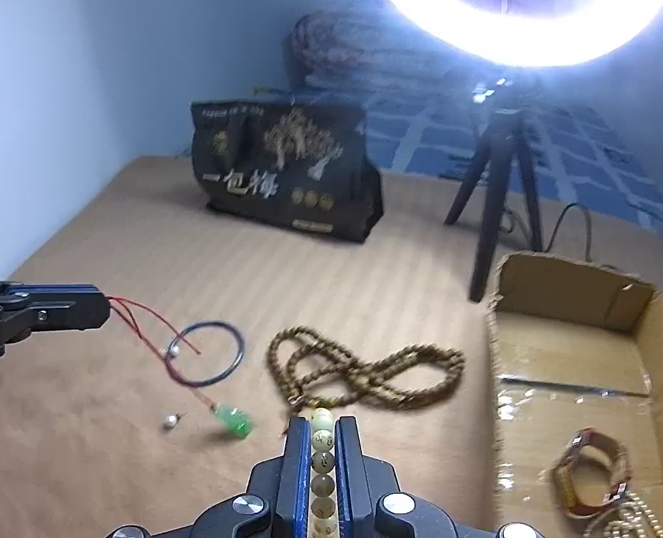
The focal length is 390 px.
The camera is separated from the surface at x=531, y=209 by 36.1cm.
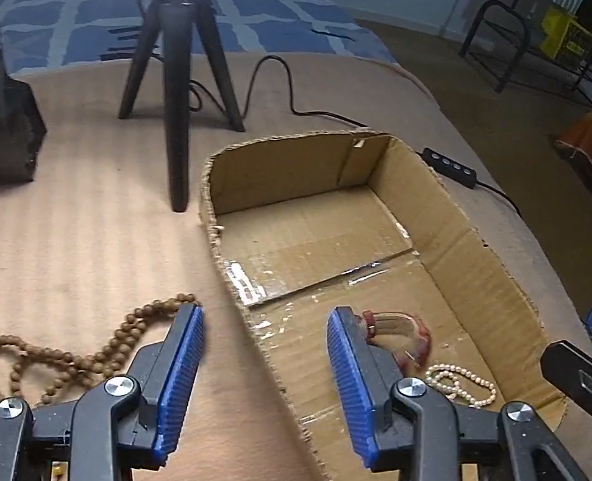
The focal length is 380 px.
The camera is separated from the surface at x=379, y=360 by 9.1cm.
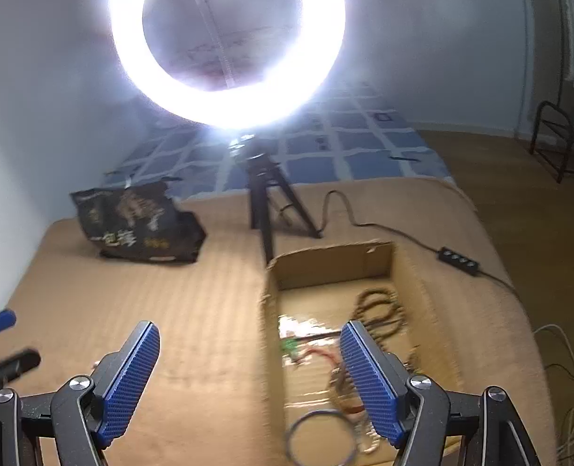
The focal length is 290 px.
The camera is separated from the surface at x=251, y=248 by 46.0cm.
